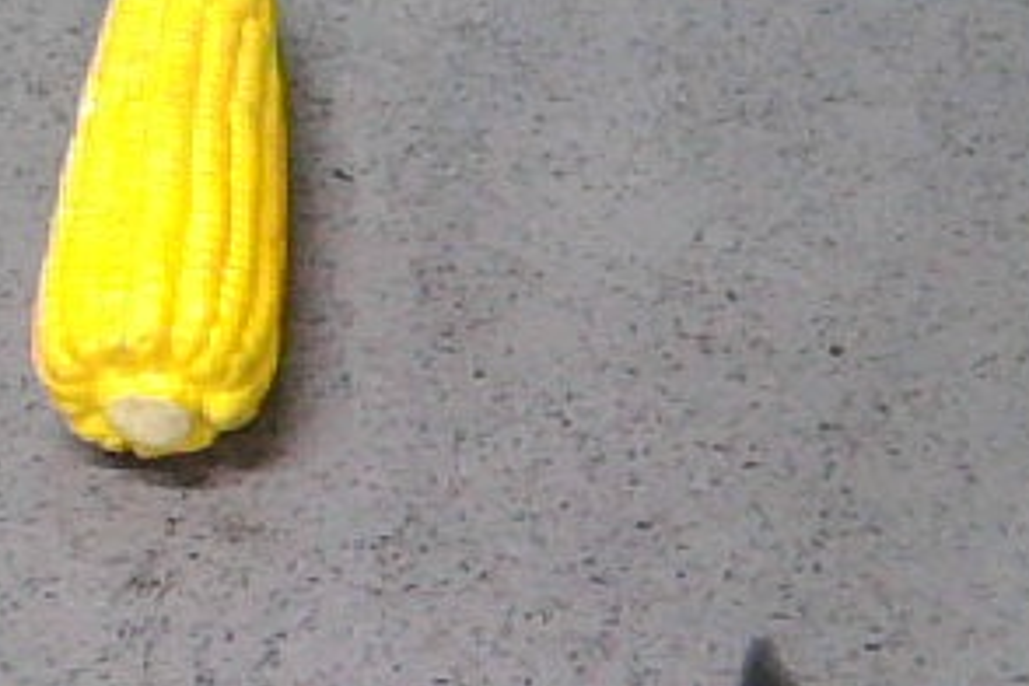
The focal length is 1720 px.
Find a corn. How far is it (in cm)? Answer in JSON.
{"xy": [166, 197], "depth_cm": 36.2}
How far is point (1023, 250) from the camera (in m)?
0.425
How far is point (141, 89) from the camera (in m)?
0.390
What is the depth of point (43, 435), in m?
0.377
